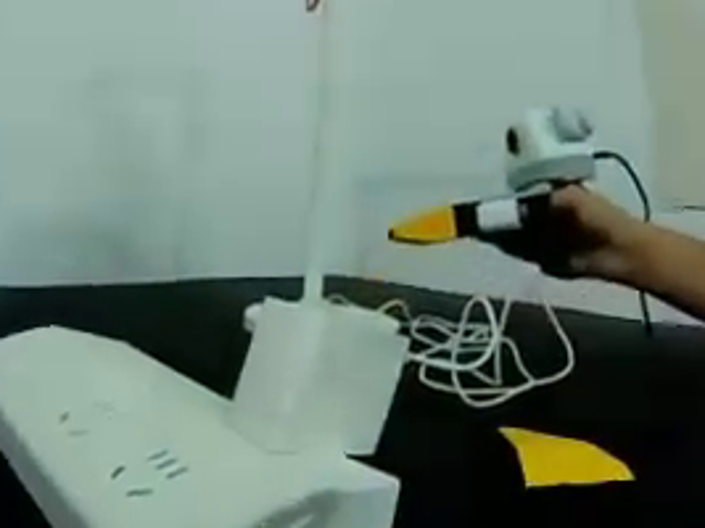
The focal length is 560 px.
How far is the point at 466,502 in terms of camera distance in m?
0.233

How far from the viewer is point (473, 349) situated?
0.500 metres

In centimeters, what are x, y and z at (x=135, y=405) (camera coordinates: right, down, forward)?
(-8.3, 5.8, 20.6)

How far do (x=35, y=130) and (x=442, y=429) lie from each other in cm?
52.9

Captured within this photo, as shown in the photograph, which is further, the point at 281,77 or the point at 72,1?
the point at 281,77

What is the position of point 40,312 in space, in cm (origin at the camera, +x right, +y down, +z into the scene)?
(-28.6, 5.4, 46.4)

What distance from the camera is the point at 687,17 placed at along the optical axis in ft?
2.026

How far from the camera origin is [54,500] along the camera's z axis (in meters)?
0.153

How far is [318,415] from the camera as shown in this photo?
0.198 meters

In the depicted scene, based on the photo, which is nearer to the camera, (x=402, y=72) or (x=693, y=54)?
(x=693, y=54)

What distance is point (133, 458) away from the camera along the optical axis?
0.169 metres

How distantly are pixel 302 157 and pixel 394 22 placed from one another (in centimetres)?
29.7

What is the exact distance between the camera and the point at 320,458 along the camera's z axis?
196 millimetres

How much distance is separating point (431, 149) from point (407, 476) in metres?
0.714

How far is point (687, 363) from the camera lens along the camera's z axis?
47.5 cm

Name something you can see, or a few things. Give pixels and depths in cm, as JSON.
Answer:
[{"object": "white desk lamp", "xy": [320, 323], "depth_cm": 19.3}, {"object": "white power strip", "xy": [167, 481], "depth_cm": 15.9}]

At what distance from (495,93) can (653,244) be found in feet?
1.541

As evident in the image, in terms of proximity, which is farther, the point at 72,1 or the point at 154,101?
the point at 154,101
